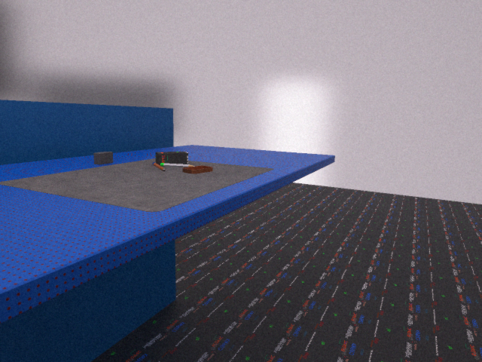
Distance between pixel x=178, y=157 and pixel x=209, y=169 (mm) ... 157 millimetres
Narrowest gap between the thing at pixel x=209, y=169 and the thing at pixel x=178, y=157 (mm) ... 102 millimetres
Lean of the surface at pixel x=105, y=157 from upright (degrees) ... 0 degrees
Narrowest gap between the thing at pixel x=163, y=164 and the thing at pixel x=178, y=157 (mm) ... 12 millimetres
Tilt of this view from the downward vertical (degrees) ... 79 degrees
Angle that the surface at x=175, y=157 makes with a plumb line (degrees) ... 0 degrees
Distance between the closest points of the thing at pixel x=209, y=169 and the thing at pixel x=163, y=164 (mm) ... 23 millimetres
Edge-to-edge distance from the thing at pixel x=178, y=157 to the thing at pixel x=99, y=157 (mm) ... 131 millimetres
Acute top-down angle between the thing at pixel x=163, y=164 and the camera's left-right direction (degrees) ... 12 degrees
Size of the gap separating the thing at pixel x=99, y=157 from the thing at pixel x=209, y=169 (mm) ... 270 millimetres
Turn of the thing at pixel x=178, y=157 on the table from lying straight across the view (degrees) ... 25 degrees
